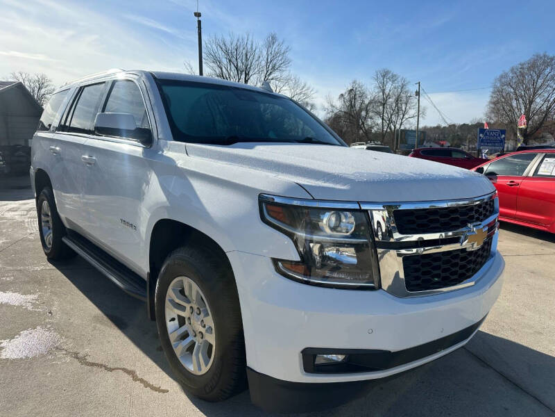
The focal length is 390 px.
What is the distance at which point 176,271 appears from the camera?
6.97 feet

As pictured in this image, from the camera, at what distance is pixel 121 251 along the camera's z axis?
291 centimetres

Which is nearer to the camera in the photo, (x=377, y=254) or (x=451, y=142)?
(x=377, y=254)

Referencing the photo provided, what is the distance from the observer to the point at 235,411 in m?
2.16

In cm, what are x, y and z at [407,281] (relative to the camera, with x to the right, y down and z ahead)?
(58, 33, 173)

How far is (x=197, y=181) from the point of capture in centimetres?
205

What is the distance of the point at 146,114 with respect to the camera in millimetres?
2682

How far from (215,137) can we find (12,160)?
17.9 metres

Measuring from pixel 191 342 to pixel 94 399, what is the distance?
2.18 feet

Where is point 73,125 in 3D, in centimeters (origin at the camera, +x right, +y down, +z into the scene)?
(-202, -82, 382)

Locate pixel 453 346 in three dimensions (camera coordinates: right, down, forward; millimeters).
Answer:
(901, 705, 1979)

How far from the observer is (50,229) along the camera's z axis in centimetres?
448

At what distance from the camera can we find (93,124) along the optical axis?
3.38m

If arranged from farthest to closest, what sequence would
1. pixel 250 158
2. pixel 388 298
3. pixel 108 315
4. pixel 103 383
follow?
pixel 108 315, pixel 103 383, pixel 250 158, pixel 388 298

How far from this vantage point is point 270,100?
3.46 m

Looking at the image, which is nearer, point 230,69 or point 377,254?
point 377,254

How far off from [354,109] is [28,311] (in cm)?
6115

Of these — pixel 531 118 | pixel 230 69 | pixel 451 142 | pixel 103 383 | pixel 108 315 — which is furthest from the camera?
pixel 451 142

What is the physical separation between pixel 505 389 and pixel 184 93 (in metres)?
2.95

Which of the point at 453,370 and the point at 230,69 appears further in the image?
the point at 230,69

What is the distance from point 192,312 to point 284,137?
149 centimetres

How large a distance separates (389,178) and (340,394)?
99 cm

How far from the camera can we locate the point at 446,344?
188 cm
